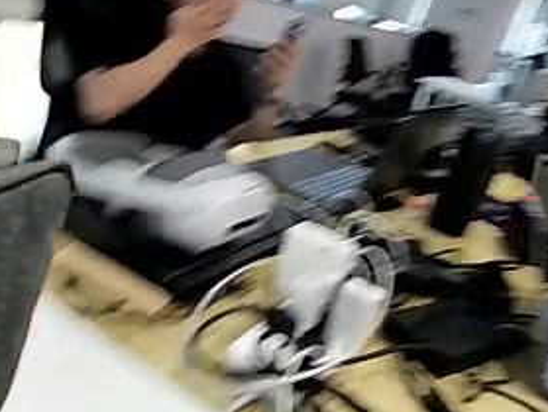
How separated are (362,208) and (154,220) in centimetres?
47.9

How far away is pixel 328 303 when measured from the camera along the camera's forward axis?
637 mm

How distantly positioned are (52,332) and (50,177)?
52.3 centimetres

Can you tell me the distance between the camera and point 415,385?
0.652 meters

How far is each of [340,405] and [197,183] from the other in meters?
0.297

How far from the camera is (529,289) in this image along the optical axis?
889mm

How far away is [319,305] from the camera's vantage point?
63.6cm

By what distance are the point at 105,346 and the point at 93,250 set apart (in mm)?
171

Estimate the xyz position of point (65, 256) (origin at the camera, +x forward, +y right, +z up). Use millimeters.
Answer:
(698, -234, -54)

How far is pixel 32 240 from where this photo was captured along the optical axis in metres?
0.087

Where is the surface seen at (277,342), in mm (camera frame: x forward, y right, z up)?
(602, 5, -131)

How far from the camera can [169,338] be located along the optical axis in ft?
2.044

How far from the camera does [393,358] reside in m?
0.687

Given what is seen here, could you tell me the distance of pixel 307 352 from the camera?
57.6 centimetres

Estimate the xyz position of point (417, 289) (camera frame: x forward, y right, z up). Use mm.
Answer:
(812, 194, -111)

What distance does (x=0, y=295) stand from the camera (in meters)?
0.080
